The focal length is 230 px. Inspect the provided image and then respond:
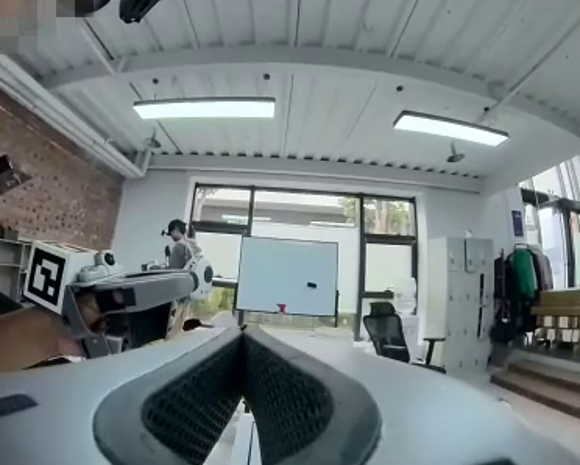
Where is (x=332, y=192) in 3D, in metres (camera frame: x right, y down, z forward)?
(0.668, -0.604, 3.651)

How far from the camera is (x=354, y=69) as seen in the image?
1.450 m

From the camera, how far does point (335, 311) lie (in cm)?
284.7

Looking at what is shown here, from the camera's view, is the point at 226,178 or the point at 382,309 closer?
the point at 382,309

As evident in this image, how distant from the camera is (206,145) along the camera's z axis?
9.677 ft

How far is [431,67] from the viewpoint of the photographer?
1520 mm

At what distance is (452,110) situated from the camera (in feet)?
6.678

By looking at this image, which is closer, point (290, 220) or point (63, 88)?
point (63, 88)

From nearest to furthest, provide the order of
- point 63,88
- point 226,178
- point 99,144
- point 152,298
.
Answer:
point 152,298
point 63,88
point 99,144
point 226,178

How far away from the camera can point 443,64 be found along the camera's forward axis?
1511 millimetres

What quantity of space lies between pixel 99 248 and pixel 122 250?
0.373 metres

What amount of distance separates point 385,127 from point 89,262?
2.850 metres

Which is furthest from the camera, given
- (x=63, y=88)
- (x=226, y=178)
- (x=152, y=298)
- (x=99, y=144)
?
(x=226, y=178)

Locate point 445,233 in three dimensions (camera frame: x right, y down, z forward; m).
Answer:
(2.394, 0.043, 3.465)

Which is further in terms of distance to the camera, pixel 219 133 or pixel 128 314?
pixel 219 133

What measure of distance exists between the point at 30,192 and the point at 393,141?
4.092m

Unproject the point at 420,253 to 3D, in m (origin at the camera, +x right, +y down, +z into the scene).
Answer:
(1.986, 0.335, 3.521)

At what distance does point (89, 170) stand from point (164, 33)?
2.147m

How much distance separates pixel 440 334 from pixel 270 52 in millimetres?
3545

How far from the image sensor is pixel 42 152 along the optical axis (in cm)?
152.8

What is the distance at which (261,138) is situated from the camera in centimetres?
277.2

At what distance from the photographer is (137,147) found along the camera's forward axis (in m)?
2.897

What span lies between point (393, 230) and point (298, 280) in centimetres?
180.2
